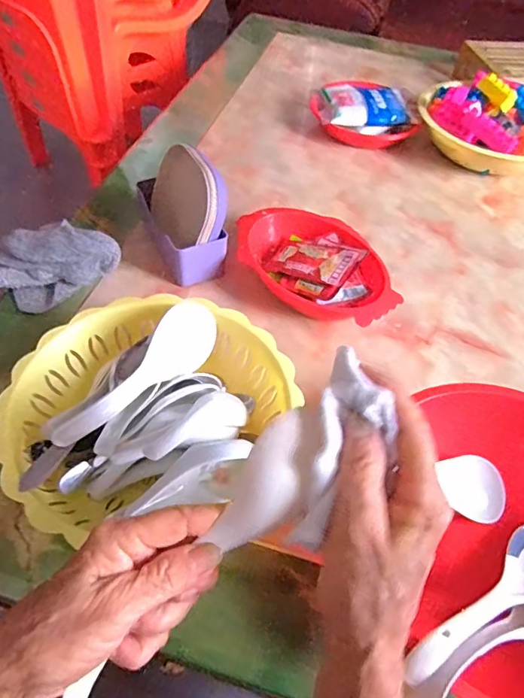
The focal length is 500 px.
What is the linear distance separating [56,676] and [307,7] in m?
1.743

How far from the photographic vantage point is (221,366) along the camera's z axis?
1.659 ft

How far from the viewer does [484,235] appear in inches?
28.21

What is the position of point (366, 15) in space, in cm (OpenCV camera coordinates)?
(30.8, -98.6, 146.5)

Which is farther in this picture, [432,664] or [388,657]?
[432,664]

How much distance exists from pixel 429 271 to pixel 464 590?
398mm

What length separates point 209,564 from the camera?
0.847ft

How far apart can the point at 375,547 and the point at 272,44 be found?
1.149 metres

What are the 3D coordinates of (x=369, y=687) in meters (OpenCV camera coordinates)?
(0.049, 0.155, 0.227)

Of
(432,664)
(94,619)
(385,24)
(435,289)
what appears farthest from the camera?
(385,24)

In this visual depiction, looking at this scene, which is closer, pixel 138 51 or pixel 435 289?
pixel 435 289

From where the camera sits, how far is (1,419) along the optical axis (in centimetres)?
40.5

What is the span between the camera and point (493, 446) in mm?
418

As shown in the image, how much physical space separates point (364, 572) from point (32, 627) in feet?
0.502

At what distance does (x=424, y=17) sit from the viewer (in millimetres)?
1403

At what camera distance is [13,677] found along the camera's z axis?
0.221 metres

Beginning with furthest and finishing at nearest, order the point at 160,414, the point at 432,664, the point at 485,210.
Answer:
the point at 485,210 → the point at 160,414 → the point at 432,664

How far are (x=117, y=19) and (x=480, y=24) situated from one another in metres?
0.956

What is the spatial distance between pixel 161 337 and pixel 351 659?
11.85 inches

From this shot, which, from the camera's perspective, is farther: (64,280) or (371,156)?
(371,156)

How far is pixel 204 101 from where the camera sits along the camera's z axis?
3.054 feet

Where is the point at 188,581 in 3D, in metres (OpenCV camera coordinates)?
(-0.037, 0.119, 0.253)

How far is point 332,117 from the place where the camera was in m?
0.806
